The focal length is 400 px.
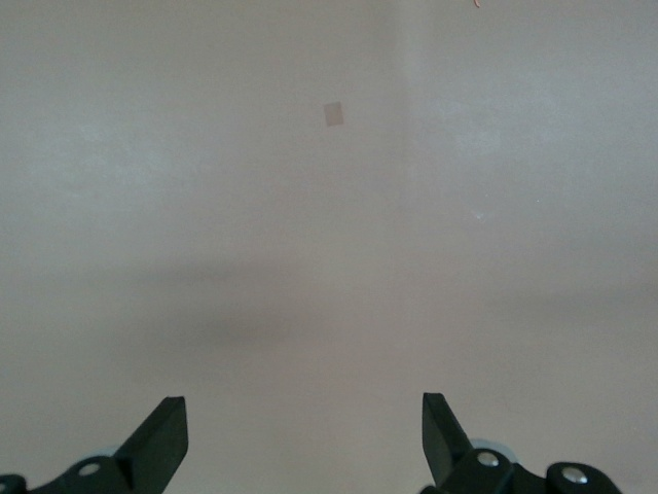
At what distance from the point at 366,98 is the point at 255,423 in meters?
0.512

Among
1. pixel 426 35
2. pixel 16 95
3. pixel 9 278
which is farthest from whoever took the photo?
pixel 9 278

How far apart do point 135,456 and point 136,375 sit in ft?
1.893

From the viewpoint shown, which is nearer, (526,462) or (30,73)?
(30,73)

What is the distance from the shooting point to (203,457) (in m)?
0.636

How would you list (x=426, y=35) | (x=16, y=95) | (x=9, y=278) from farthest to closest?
(x=9, y=278) > (x=16, y=95) > (x=426, y=35)

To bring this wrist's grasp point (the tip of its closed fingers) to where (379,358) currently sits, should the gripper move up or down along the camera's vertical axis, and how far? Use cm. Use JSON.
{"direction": "down", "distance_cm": 9.8}

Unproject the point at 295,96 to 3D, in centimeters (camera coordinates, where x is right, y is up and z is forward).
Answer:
(-5.0, 21.1, 54.0)

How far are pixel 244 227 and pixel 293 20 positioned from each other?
0.287 meters

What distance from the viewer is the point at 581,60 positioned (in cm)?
51.7

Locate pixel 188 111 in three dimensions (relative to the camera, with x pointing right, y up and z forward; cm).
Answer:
(-19.9, 19.3, 54.9)

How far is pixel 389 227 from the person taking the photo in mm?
564

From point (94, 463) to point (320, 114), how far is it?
503 millimetres

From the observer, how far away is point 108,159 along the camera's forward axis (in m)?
0.564

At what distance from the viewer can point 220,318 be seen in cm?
59.7

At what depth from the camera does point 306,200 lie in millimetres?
562

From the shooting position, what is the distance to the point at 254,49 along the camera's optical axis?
0.532 m

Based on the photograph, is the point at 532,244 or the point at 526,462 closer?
the point at 532,244

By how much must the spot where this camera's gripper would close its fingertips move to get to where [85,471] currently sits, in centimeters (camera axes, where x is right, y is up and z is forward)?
(-5.3, 0.5, -6.2)

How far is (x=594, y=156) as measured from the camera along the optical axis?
536 mm

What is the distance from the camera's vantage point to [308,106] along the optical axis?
54.1cm

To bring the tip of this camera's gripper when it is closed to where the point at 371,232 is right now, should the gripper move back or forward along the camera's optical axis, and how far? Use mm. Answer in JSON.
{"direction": "forward", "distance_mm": 401}

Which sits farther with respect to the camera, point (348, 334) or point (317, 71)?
point (348, 334)

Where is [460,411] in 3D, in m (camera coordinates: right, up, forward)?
(0.195, -0.244, 0.605)

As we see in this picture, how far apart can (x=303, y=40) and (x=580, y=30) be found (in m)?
0.359

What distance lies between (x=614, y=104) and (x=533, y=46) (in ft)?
0.437

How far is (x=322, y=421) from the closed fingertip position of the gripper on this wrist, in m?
0.496
